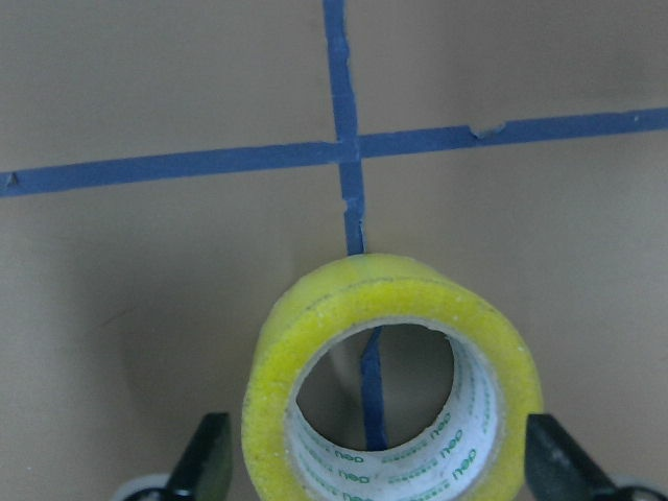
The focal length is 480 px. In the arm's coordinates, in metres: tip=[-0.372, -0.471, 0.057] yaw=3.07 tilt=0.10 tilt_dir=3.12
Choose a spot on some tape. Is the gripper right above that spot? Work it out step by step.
Tape: at (467, 456)
Where the gripper would land: (350, 362)
Offset right in the picture ≈ 0.043 m
Offset up in the picture ≈ -0.031 m
Picture right, in the arm's axes = (cos(yaw), sin(yaw)) = (cos(3.07), sin(3.07)) = (-0.997, 0.072)
Picture up, in the arm's axes = (-sin(yaw), cos(yaw)) = (-0.072, -0.997)
Move = offset right · picture right + offset up · picture up = 0.043 · (-0.997, 0.072) + (-0.031) · (-0.072, -0.997) = (-0.041, 0.034) m
Goal = tip + move = (-0.372, -0.471) + (-0.041, 0.034) = (-0.413, -0.437) m
Length of the move = √((-0.041)² + 0.034²) = 0.053 m
Lined up (within 0.02 m)? 0.053 ≥ 0.02, so no
